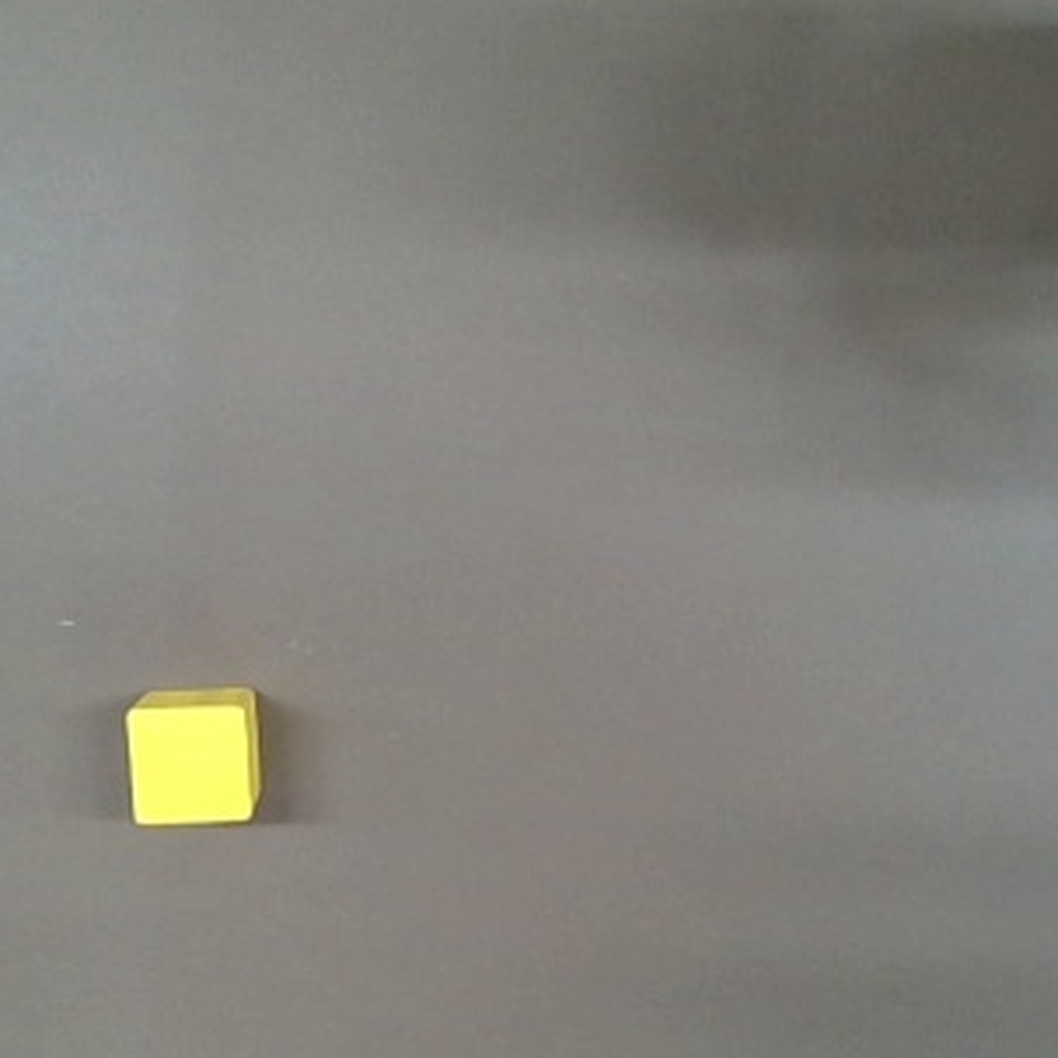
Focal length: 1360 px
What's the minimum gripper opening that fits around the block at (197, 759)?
Around 54 millimetres, I'd say.

